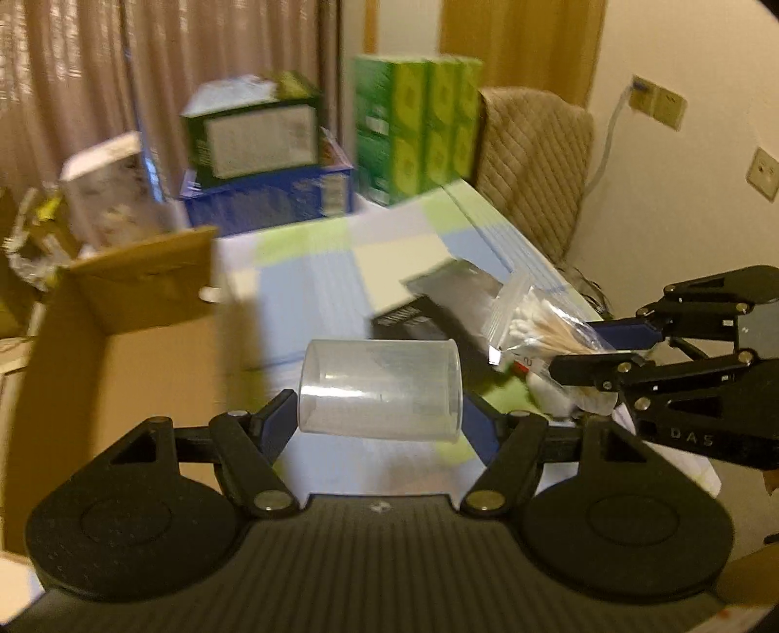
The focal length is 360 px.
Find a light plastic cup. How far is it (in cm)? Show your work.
Pixel: (385, 390)
Endpoints: (299, 386), (462, 391)
Span in the image = √((462 - 299)² + (391 - 386)²) = 163 px
True span ≈ 6.5 cm
Depth = focal length × true span / span in the image = 360 × 6.5 / 163 = 14.4 cm
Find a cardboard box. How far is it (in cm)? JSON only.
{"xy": [244, 126], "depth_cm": 44.2}
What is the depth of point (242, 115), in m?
0.43
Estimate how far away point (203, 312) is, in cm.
42.6
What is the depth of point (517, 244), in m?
0.58
